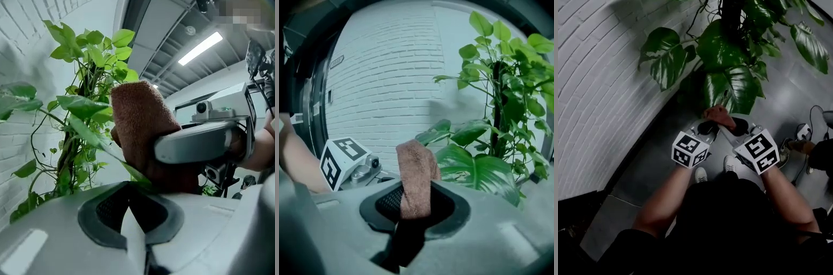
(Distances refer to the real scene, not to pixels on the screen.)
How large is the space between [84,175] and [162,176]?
1.495ft

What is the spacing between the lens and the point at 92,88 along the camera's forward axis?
0.382m

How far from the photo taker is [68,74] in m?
0.497

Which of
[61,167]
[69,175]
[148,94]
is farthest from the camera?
[61,167]

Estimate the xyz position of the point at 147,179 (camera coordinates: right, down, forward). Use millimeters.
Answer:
(11, 46, 90)

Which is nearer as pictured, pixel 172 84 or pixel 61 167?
pixel 61 167

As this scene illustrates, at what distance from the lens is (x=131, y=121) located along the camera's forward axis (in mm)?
79

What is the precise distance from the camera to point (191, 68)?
191.9cm

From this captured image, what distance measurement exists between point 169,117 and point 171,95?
4118 mm

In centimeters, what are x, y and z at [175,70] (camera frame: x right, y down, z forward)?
(118.3, -205.1, 219.3)

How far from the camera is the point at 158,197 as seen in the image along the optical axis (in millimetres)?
54

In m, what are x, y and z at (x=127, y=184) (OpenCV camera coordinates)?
(-0.009, 0.047, 0.079)

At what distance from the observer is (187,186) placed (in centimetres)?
10.1

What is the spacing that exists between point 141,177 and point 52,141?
0.874 meters

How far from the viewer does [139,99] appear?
73mm

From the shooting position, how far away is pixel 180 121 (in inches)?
111.64

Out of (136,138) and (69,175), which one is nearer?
(136,138)

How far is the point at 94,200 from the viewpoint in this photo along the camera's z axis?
0.147 ft

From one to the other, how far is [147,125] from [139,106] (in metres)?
0.020

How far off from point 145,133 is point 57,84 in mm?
782

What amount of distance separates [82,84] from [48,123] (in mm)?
443

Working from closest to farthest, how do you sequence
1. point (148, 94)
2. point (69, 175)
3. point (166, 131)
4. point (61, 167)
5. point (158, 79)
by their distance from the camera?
1. point (148, 94)
2. point (166, 131)
3. point (69, 175)
4. point (61, 167)
5. point (158, 79)

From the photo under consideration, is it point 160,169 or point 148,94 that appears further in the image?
point 160,169
